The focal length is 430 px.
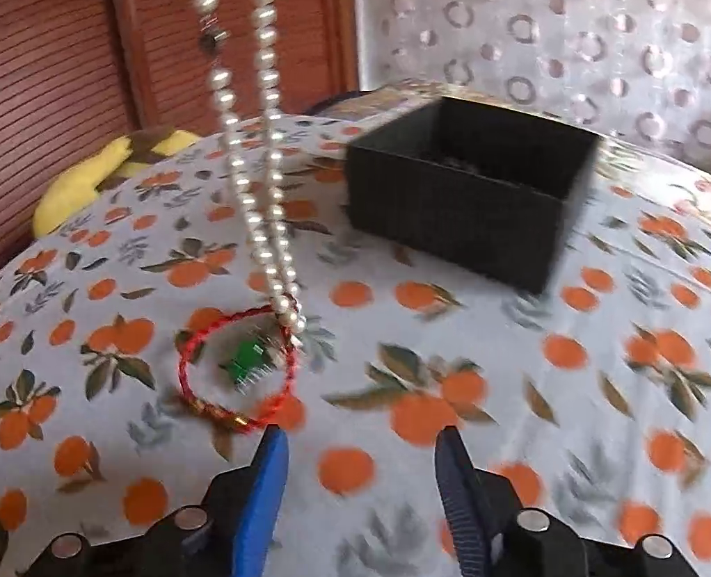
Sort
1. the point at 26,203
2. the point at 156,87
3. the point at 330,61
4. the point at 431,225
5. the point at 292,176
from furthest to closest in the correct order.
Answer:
the point at 330,61, the point at 156,87, the point at 26,203, the point at 292,176, the point at 431,225

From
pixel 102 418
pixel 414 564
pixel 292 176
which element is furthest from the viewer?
pixel 292 176

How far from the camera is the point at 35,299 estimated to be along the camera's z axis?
245mm

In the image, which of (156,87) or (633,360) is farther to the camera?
(156,87)

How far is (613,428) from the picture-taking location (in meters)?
0.15

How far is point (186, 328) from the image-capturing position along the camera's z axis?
8.26 inches

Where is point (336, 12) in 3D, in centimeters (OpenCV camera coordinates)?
(-6.4, -89.8, 117.8)

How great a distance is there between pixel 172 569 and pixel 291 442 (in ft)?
0.33

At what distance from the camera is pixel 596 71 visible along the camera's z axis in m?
1.56

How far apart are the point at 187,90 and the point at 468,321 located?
0.96 meters

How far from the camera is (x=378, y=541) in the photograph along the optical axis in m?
0.12

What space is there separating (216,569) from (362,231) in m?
0.22

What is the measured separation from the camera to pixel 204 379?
0.18m

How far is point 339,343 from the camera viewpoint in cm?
19.4

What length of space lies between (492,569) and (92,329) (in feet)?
0.78

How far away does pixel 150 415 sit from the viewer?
0.17 m

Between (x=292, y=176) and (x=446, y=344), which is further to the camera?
(x=292, y=176)

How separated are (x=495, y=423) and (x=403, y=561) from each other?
6.6 centimetres

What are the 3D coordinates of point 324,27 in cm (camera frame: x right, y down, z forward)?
(-10.0, -83.9, 118.7)

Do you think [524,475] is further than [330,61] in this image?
No

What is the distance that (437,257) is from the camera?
0.24 metres

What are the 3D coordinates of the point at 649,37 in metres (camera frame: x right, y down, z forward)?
(1.261, -1.145, 1.307)

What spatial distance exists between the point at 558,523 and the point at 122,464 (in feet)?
0.53
